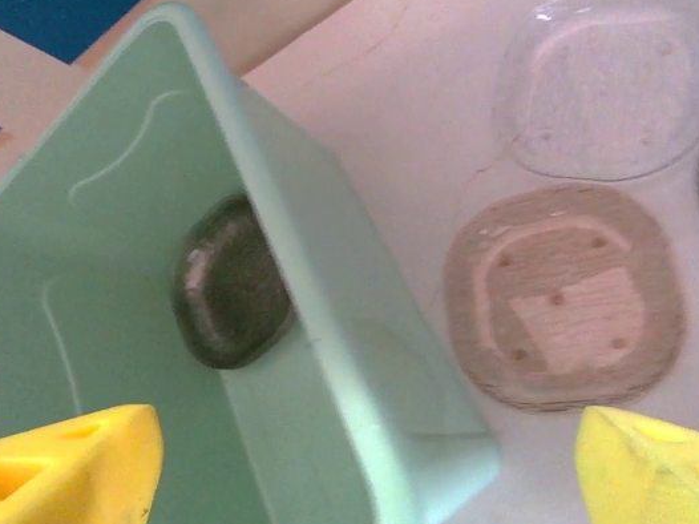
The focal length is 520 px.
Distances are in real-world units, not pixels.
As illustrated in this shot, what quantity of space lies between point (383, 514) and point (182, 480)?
10.57 inches

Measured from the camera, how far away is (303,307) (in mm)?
217

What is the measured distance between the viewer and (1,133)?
57.6 centimetres

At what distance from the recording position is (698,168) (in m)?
0.32

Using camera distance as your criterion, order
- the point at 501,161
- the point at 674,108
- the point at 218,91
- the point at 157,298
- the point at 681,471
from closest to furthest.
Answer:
the point at 681,471, the point at 218,91, the point at 674,108, the point at 501,161, the point at 157,298

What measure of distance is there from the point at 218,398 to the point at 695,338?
1.220 feet

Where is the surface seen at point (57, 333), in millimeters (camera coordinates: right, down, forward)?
(-219, 53, 397)

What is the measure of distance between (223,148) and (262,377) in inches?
7.91

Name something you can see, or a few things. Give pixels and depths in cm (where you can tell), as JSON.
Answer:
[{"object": "clear plate", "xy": [610, 80]}, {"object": "brown plate", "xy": [564, 297], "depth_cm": 34.4}]

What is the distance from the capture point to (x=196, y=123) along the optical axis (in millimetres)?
404

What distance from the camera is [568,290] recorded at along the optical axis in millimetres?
344

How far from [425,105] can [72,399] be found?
1.149ft

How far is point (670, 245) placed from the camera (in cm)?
31.6

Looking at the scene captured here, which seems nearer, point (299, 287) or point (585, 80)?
point (299, 287)

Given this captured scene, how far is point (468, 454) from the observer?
295 mm

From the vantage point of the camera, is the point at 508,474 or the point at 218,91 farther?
the point at 508,474

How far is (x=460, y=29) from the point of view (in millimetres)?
428

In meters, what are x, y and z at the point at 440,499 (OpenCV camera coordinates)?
(0.043, 0.111, 0.246)
